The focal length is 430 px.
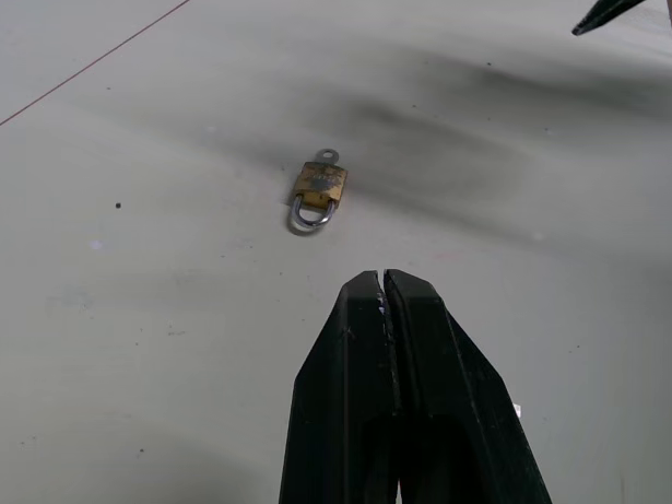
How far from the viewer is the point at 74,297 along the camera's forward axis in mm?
169

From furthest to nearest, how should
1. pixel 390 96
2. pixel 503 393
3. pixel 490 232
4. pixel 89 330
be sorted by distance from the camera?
pixel 390 96 > pixel 490 232 > pixel 89 330 > pixel 503 393

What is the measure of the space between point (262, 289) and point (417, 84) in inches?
7.19

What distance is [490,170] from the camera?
238 millimetres

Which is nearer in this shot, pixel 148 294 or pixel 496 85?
pixel 148 294

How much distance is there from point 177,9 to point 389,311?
1.096 feet

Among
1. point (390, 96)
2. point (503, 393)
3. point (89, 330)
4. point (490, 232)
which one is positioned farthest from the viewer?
point (390, 96)

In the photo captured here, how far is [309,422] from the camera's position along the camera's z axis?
0.060 metres

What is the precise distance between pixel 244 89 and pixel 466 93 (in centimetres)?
14.3

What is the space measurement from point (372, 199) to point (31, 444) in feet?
0.538

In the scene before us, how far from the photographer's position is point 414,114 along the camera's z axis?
10.31 inches

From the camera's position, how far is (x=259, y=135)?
9.29 inches

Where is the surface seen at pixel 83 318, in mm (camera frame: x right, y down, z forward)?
(-96, 25, 164)

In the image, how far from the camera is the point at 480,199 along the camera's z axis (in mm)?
223

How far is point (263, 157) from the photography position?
0.225 meters

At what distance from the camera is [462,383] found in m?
0.062

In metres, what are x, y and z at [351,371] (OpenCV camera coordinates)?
(0.002, 0.018, 0.063)

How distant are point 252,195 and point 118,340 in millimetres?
88

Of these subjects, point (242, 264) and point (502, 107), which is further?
point (502, 107)

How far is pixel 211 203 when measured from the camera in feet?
0.669

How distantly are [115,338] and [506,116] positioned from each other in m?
0.249

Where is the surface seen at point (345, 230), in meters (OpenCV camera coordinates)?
(0.005, -0.010, 0.202)
